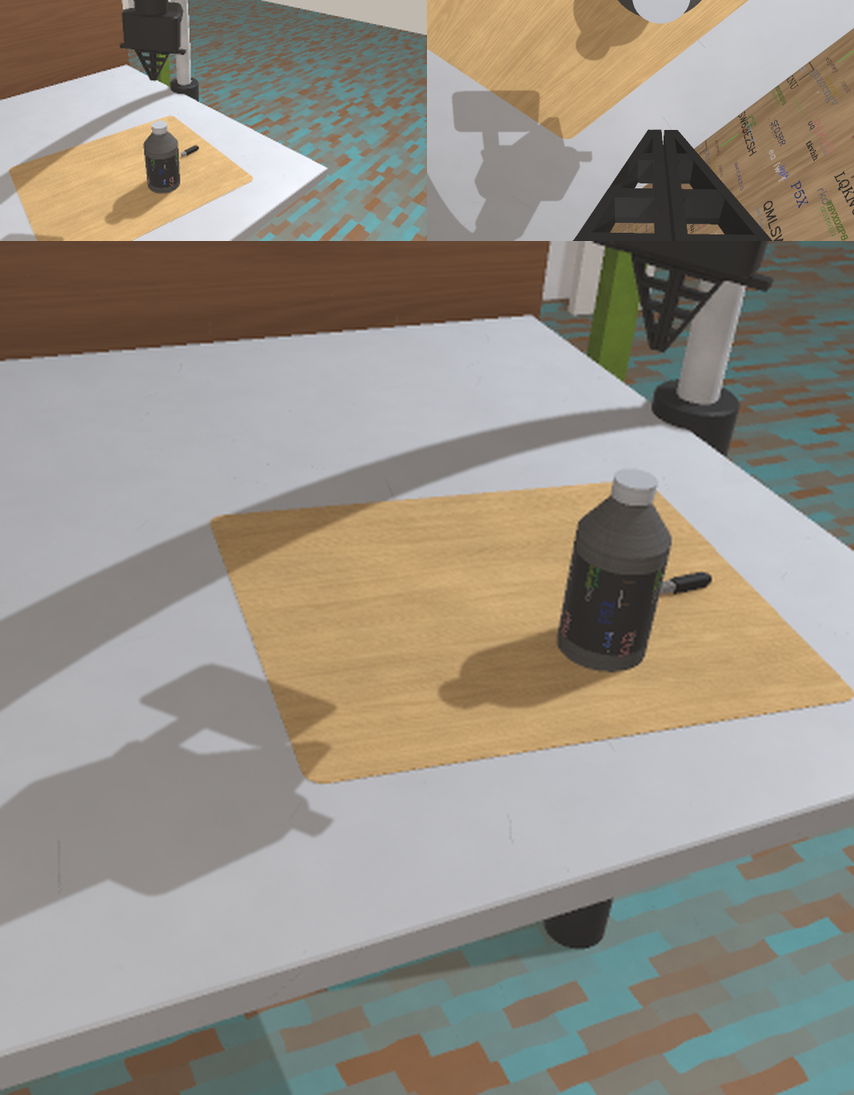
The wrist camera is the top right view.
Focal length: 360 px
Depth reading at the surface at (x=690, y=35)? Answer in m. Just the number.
0.353

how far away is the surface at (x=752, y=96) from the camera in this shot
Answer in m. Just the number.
0.402

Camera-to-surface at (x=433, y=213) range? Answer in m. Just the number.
0.576

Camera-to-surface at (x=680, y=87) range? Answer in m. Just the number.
0.397

